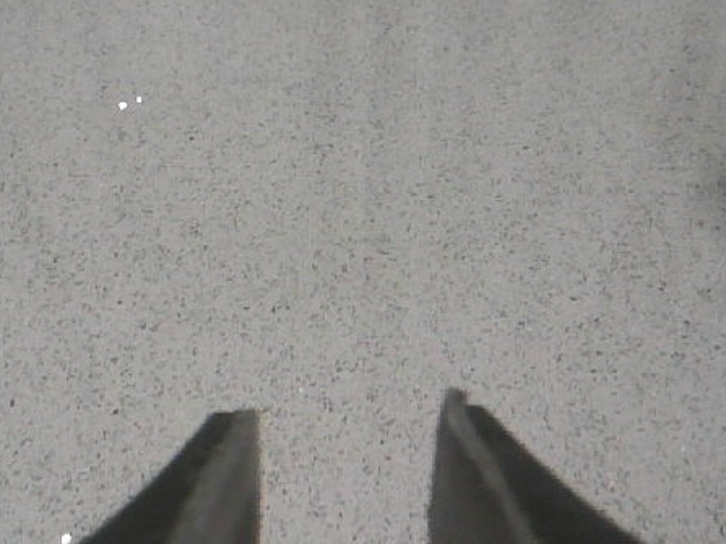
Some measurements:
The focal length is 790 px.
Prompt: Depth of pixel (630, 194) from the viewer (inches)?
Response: 17.8 in

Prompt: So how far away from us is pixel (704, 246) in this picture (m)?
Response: 0.424 m

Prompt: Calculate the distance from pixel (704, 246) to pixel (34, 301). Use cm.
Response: 34.7 cm

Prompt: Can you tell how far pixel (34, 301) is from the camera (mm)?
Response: 404 mm

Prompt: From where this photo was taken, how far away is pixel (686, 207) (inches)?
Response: 17.5 in

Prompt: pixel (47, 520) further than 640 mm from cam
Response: nope

